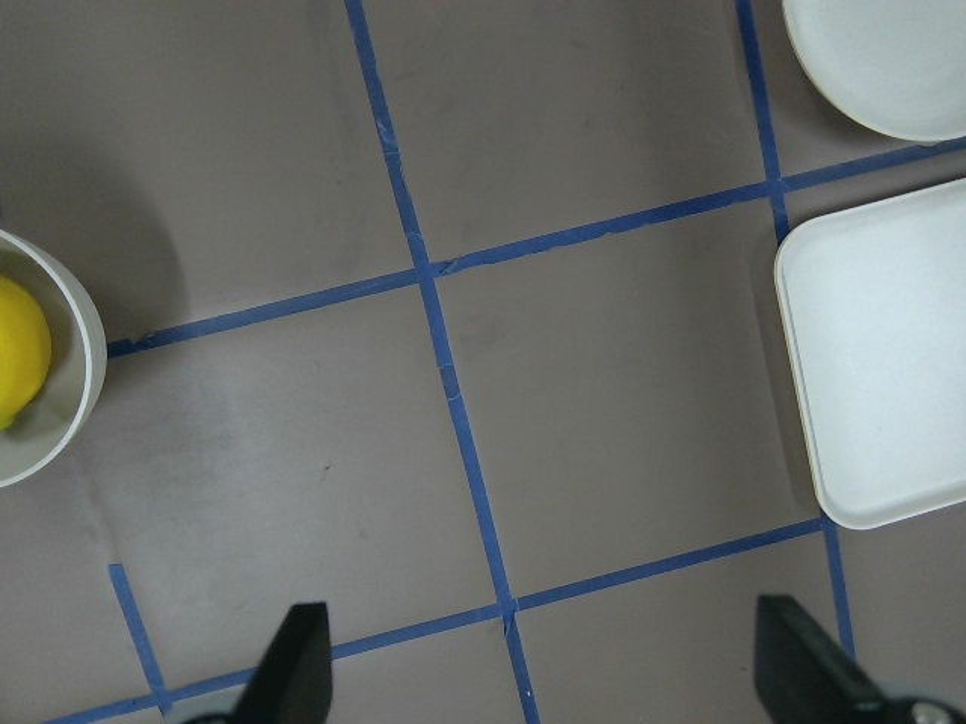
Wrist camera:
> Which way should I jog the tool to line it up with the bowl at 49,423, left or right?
The bowl at 49,423 is positioned to the gripper's left.
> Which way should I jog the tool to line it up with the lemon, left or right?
The lemon is positioned to the gripper's left.
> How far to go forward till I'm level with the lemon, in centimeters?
Measured along the approach axis, the fingertips are short of the lemon by 24.4 centimeters.
